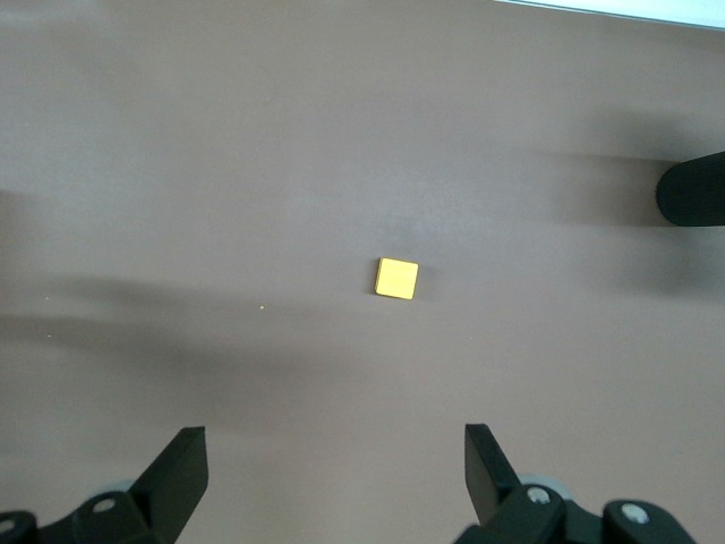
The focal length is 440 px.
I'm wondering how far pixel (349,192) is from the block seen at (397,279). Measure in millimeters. 147
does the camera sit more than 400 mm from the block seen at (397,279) yep
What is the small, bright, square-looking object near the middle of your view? It is a small yellow block.
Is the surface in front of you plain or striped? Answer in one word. Plain
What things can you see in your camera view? I can see a small yellow block, a black object with a rounded end at the right edge, a bright pale strip at the top right corner, and my two black gripper fingers, all against a grey surface.
